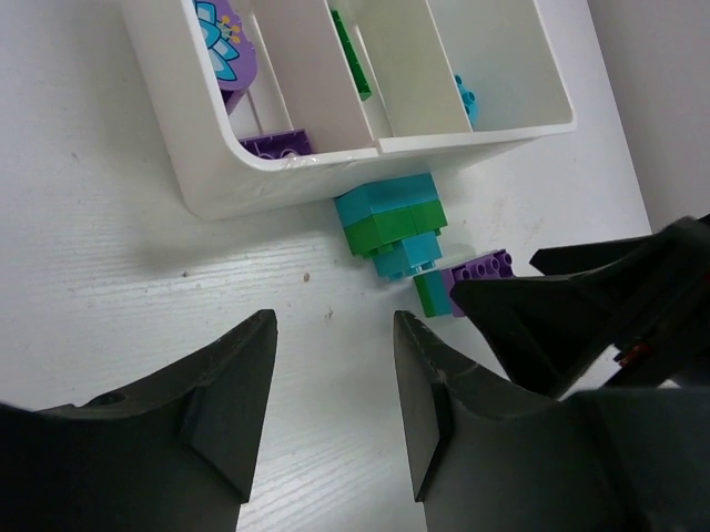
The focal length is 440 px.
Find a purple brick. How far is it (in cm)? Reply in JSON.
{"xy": [292, 143], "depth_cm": 24.6}
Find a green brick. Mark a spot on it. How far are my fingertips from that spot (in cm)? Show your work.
Where the fingertips would meet: pixel (340, 319), depth ≈ 14.9 cm
Green brick: pixel (371, 237), depth ≈ 26.5 cm
Forward = object depth − fingertip depth = 26.5 − 14.9 = 11.6 cm
Right of the fingertips ≈ 1.4 cm
Down from the fingertips ≈ -3.7 cm
Straight-line distance = √(forward² + right² + down²) = √(11.6² + 1.4² + (-3.7)²) = 12.3 cm
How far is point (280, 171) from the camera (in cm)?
15.7
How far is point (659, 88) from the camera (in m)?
0.616
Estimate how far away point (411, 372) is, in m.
0.114
